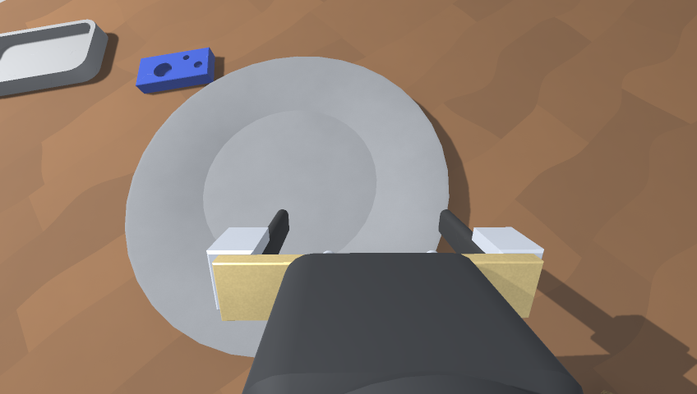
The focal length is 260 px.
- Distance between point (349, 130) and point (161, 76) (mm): 212
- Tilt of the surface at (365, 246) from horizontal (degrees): 17
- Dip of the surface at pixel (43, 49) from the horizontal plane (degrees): 0
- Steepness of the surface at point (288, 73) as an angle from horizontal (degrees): 13
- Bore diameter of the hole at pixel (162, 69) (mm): 20
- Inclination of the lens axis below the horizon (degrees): 68
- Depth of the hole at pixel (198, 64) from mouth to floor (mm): 4
